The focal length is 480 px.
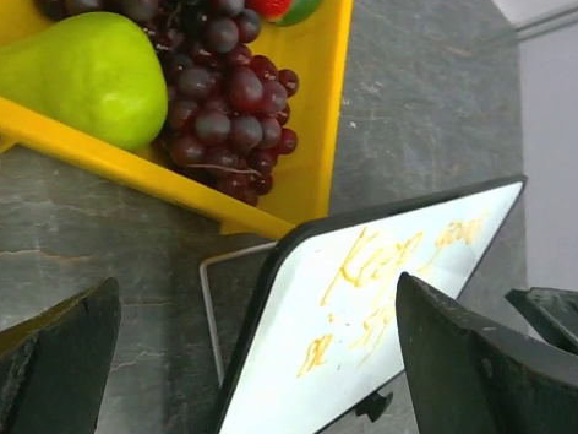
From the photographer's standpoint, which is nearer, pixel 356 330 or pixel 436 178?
pixel 356 330

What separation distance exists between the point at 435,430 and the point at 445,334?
0.023m

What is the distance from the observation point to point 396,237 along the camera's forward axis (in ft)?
0.862

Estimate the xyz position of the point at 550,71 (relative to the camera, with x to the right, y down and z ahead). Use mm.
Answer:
(470, -261, 890)

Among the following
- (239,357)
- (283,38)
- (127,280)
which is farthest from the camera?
(283,38)

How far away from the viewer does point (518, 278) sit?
2.603 ft

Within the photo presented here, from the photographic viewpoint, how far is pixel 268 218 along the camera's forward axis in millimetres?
297

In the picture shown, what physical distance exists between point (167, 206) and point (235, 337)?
0.108 metres

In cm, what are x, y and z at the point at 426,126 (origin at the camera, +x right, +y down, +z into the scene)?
(16.9, -11.1, 60.2)

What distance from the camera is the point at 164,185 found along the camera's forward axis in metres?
0.246

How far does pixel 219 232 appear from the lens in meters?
0.347

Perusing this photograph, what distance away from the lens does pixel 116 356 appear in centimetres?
27.9

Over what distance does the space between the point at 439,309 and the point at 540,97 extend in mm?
920

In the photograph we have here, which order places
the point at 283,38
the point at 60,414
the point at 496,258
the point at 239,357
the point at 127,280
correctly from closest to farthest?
the point at 60,414 < the point at 239,357 < the point at 127,280 < the point at 283,38 < the point at 496,258

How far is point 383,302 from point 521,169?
25.52 inches

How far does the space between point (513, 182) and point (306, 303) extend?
0.227 m

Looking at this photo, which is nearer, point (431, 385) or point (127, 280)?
point (431, 385)

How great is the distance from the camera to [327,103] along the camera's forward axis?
357mm

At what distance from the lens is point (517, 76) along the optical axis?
88.1 centimetres

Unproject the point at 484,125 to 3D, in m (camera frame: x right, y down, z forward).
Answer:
(0.295, -0.138, 0.744)

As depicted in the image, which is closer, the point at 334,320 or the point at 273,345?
the point at 273,345

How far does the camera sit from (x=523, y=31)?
36.49 inches

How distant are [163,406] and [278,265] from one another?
16.4 centimetres
